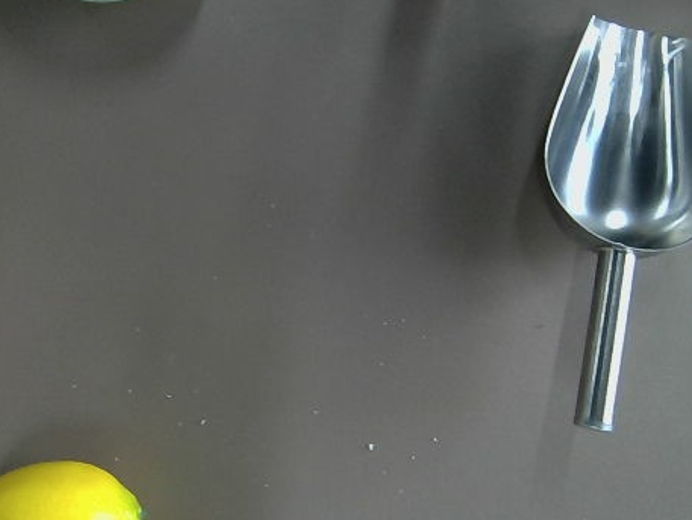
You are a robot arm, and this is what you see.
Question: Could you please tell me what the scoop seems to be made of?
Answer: The scoop seems to be made of shiny metal.

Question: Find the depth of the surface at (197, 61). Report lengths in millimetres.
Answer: 419

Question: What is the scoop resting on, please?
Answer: The scoop is resting on a flat, dark grey-brown surface.

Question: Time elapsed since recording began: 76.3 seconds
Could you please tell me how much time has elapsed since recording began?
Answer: 76.3 seconds

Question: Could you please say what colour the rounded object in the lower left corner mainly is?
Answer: The rounded object in the lower left corner is mainly yellow.

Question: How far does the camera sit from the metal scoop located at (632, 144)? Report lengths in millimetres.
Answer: 398

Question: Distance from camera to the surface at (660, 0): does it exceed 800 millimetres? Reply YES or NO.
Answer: NO

